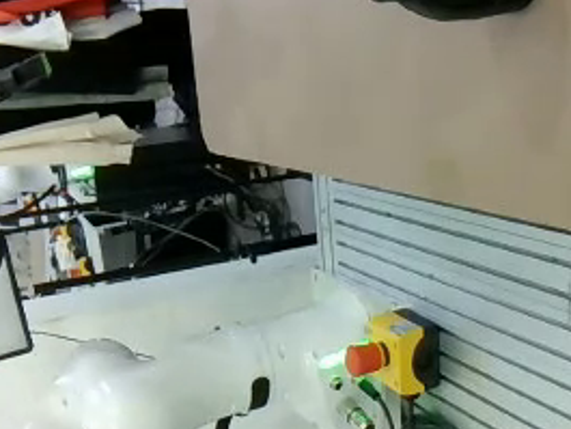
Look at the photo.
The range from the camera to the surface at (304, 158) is 82 centimetres.
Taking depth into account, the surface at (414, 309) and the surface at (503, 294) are 18 centimetres apart.
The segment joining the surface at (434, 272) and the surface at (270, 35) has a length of 32 centimetres.
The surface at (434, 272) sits 88 centimetres from the camera.
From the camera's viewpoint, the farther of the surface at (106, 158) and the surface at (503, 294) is the surface at (106, 158).
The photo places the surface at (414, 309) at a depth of 93 centimetres.
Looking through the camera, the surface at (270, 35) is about 84 centimetres away.
